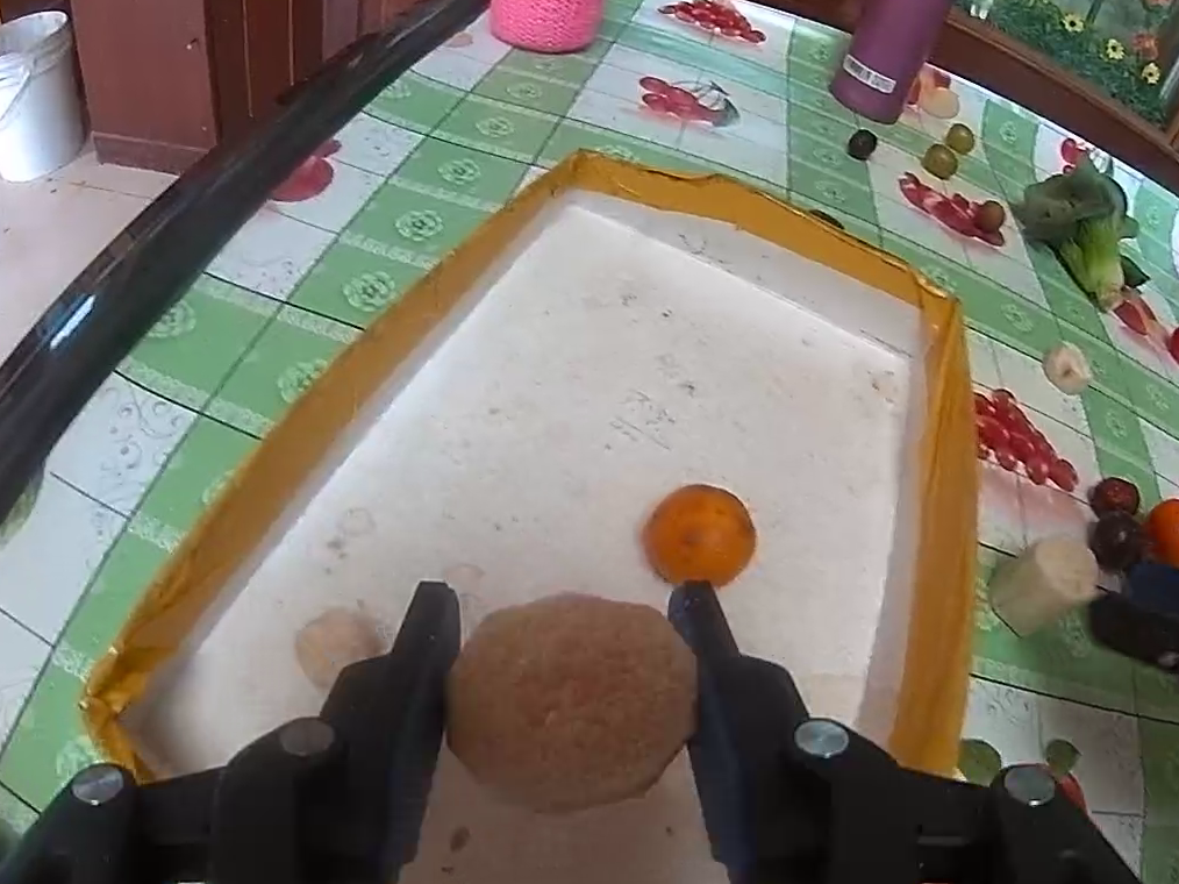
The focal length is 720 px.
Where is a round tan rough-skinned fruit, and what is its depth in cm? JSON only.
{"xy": [567, 693], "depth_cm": 9.1}
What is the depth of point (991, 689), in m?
0.209
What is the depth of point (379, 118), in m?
0.352
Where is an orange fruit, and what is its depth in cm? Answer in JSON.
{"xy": [697, 536], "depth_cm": 20.0}
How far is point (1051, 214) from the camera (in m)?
0.410
